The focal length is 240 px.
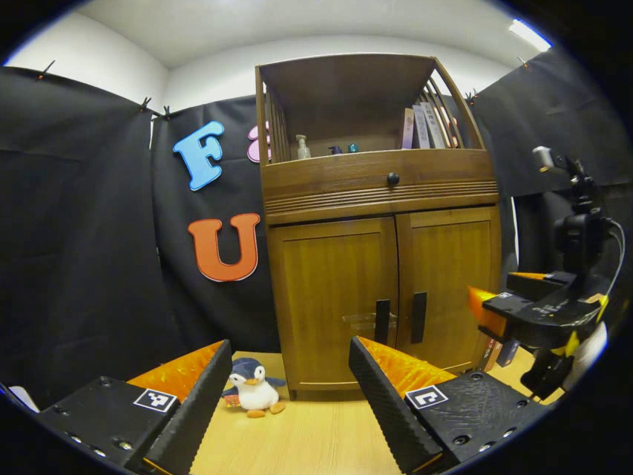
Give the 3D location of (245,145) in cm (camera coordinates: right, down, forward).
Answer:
(-29.2, -44.5, 90.0)

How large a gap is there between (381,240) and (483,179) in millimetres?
298

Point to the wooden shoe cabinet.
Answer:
(378,265)

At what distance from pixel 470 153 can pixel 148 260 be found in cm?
110.6

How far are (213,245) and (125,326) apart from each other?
51.5 cm

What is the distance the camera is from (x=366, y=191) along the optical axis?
1.518 ft

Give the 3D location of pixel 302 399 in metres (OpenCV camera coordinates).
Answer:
(-0.026, 0.527, 0.532)

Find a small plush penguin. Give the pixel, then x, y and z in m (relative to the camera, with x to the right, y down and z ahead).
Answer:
(253, 388), at (-0.147, 0.432, 0.469)

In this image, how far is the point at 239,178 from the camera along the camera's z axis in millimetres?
902

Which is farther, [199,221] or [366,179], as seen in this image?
[199,221]

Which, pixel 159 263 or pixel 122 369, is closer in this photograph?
pixel 122 369

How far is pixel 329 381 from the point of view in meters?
0.52

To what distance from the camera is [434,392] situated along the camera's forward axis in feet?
0.22

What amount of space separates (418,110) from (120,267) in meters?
1.18

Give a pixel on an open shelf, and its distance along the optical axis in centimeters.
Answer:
(341,128), 80.2 centimeters

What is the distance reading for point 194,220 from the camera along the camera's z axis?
0.89 m

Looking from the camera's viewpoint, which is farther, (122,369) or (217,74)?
(217,74)

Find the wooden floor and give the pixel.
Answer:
(304, 443)

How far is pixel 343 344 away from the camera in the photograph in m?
0.50

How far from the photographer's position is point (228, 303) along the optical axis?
90.9 cm

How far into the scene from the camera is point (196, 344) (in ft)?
2.94
